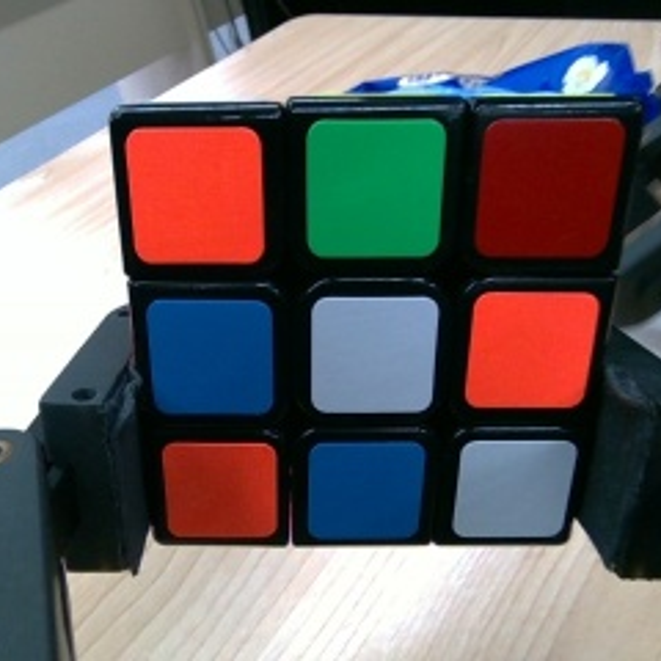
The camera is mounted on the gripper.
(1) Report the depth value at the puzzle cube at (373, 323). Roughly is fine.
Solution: Looks like 8 cm.
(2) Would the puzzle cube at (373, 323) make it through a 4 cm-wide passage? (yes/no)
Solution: no
